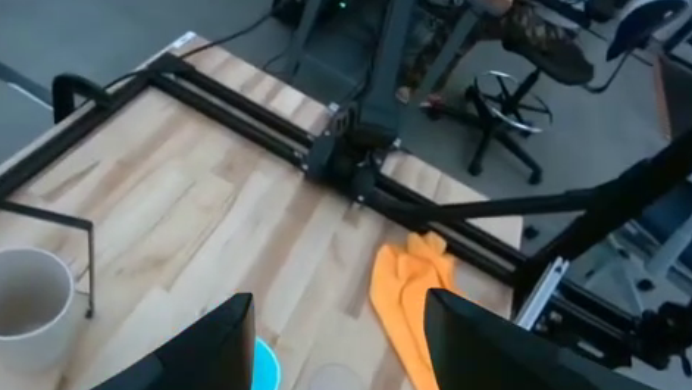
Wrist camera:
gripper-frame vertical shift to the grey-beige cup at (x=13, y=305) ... down: 0.163 meters
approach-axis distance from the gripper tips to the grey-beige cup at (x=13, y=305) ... 0.294 meters
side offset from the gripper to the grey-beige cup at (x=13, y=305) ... left: 0.274 meters
